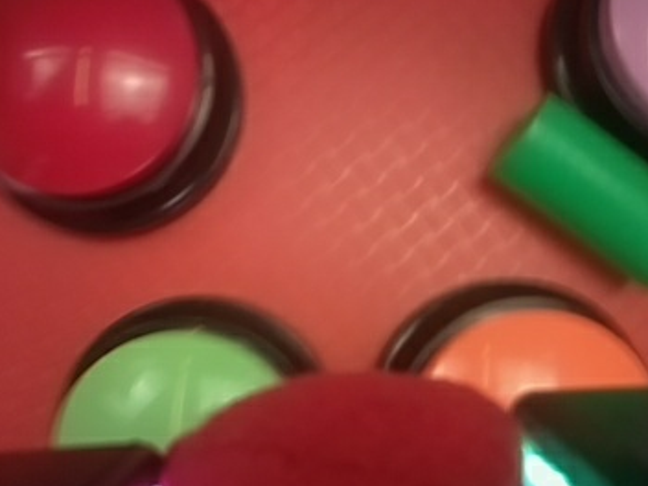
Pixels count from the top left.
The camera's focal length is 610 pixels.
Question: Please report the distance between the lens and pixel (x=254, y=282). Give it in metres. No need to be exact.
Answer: 0.19 metres

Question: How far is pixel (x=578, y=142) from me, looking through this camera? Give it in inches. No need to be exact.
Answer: 7 inches

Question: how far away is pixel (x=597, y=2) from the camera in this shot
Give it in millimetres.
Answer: 172 millimetres

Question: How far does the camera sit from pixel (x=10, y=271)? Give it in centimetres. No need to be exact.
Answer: 19 centimetres

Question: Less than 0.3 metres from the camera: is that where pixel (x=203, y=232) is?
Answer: yes

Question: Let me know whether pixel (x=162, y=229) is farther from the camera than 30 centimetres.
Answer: no

